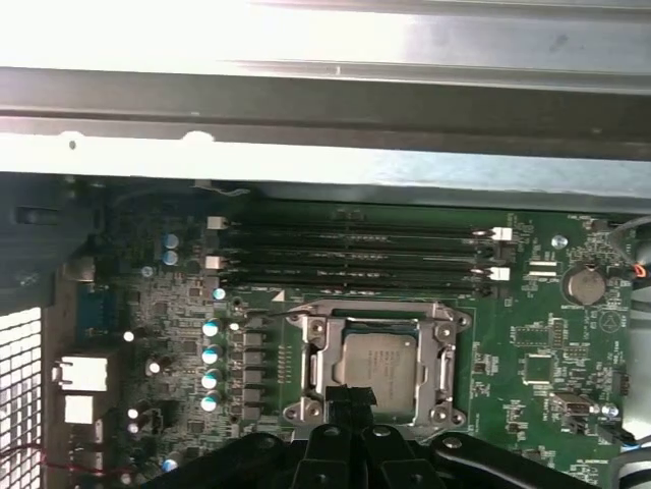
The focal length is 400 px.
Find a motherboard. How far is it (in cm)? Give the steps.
Position in the image: (480, 320)
Edges: (119, 338), (625, 341)
Size in the image = √((625 − 119)² + (341 − 338)²) = 506 px
Physical size ≈ 28.9 cm
Depth = focal length × physical size ÷ size in the image = 400 × 28.9 ÷ 506 = 22.8 cm
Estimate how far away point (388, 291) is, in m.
0.23
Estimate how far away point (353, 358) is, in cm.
22.1
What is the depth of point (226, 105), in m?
0.07
